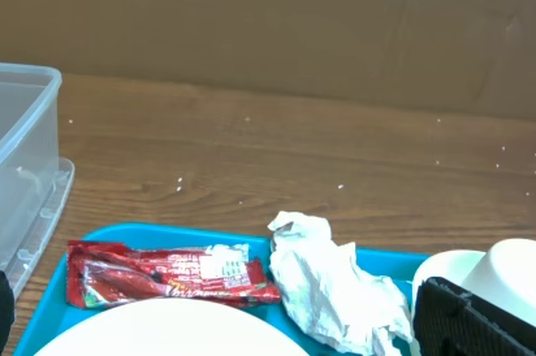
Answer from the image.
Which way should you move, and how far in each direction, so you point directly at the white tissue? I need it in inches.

right: 3.0 inches, then down: 4.8 inches

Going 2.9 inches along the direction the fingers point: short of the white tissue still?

yes

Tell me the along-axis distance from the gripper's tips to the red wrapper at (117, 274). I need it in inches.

approximately 5.6 inches

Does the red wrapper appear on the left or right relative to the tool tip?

left

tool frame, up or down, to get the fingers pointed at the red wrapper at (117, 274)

down

